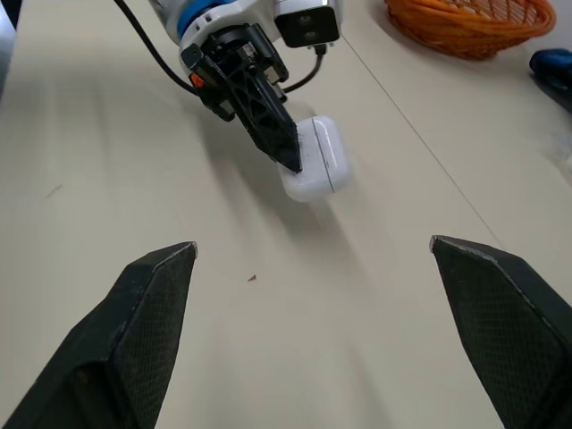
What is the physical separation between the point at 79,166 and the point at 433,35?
0.49 metres

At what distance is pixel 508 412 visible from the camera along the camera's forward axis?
6.9 centimetres

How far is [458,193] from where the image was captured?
1.097ft

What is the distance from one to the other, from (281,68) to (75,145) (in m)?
0.17

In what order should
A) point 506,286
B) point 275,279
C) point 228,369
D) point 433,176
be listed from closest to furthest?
point 506,286, point 228,369, point 275,279, point 433,176

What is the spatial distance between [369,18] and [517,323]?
565 millimetres

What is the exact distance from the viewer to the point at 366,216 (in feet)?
0.94

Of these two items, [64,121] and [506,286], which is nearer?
[506,286]

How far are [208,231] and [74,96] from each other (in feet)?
0.59

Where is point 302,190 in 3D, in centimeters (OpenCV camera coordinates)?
(1.0, -1.6, 21.9)

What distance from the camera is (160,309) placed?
7.4 cm

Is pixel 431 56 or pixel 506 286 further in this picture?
pixel 431 56

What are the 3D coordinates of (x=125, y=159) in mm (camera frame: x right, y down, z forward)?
(-126, -45, 270)

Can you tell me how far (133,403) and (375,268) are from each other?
21.8 centimetres

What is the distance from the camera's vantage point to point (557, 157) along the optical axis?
1.352 feet

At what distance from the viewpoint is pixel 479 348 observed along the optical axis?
79 mm

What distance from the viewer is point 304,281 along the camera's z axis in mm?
240

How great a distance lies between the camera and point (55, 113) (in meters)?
0.28

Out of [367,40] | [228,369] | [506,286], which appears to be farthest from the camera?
[367,40]

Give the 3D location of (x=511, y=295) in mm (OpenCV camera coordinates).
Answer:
(44, 15, 68)

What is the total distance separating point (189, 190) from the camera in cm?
26.5

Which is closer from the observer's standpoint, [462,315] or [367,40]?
[462,315]

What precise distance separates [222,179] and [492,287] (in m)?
0.23
